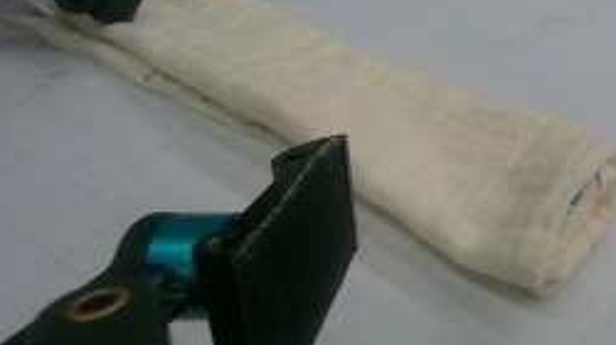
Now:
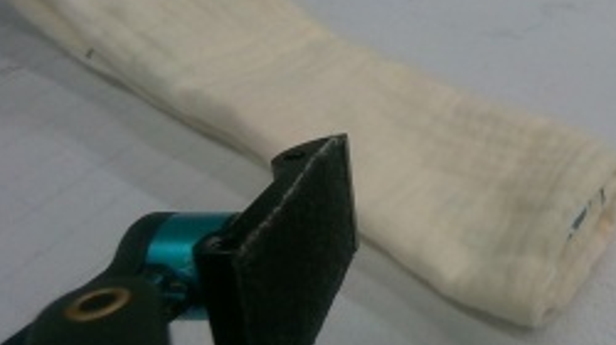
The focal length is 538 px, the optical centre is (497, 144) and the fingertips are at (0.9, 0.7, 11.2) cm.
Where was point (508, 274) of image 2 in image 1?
[514, 244]
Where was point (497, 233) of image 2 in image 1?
[504, 211]
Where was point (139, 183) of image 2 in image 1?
[188, 170]
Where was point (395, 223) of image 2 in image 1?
[414, 199]
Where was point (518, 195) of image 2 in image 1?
[523, 180]
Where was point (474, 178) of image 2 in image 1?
[484, 165]
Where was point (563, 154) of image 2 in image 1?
[563, 144]
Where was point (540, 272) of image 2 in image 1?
[542, 240]
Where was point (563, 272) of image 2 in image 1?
[562, 244]
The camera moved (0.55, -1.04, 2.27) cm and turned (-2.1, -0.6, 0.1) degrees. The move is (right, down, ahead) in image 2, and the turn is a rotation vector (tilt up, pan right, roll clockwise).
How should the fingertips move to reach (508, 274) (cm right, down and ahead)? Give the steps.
Same point in image 1: (514, 244)
Lens distortion: small
Corrected for the turn = (514, 244) rotated by (2.1, 0.6, -0.1) degrees = (520, 224)
Disparity in y = 224 - 274 = -50 px
Pixels from centre = 224 - 144 = 80 px
Depth = (focal length * move down - pixels from centre * move ahead) / disparity = (538 * (-1.04) - 80 * 2.27) / (-50) = (-559.52 - 181.6) / (-50) = -741.12 / (-50) = 14.8 cm
Right of the camera = (x - centre x) * depth / focal length = (508 - 497) * 14.8 / 538 = 0.3 cm
Down from the camera = (y - centre y) * depth / focal length = (274 - 144) * 14.8 / 538 = 3.6 cm
Offset = (right, down, depth) - fingertips = (0.3, 3.6, 14.8) - (0.9, 0.7, 11.2) = (-0.6, 2.9, 3.6) cm
Is that point where the fingertips would close? no
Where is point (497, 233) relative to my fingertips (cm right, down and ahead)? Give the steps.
Same point in image 1: (504, 211)
Lens distortion: small
Corrected for the turn = (504, 211) rotated by (2.1, 0.6, -0.1) degrees = (510, 191)
Disparity in y = 191 - 233 = -42 px
Pixels from centre = 191 - 144 = 47 px
Depth = (focal length * move down - pixels from centre * move ahead) / disparity = (538 * (-1.04) - 47 * 2.27) / (-42) = (-559.52 - 106.69) / (-42) = -666.21 / (-42) = 15.9 cm
Right of the camera = (x - centre x) * depth / focal length = (497 - 497) * 15.9 / 538 = 0.0 cm
Down from the camera = (y - centre y) * depth / focal length = (233 - 144) * 15.9 / 538 = 2.6 cm
Offset = (right, down, depth) - fingertips = (0.0, 2.6, 15.9) - (0.9, 0.7, 11.2) = (-0.9, 1.9, 4.7) cm
Is that point where the fingertips would close? no
